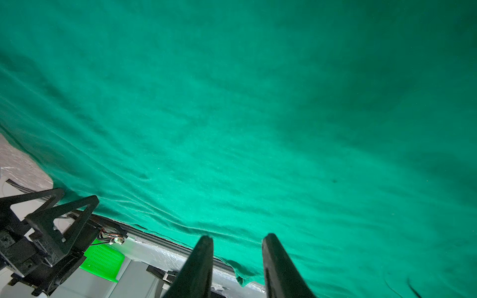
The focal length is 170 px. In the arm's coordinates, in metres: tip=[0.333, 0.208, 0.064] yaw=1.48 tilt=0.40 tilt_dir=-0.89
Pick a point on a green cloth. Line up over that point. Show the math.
Green cloth: pixel (237, 120)
Going straight down, the gripper lands at: (257, 175)
Offset right in the image ~ -0.015 m
Offset up in the image ~ 0.047 m
Image right, in the arm's axes = (cos(yaw), sin(yaw)) = (cos(1.48), sin(1.48)) = (0.091, 0.996)
Image up, in the arm's axes = (-sin(yaw), cos(yaw)) = (-0.996, 0.091)
Move = offset right * image right + offset up * image up = -0.015 * (0.091, 0.996) + 0.047 * (-0.996, 0.091) = (-0.048, -0.011) m
Goal = tip + move = (0.333, 0.208) + (-0.048, -0.011) = (0.285, 0.197) m
Length of the move = sqrt((-0.048)**2 + (-0.011)**2) = 0.049 m
Lined up already (within 0.02 m)? 0.049 >= 0.02, so no
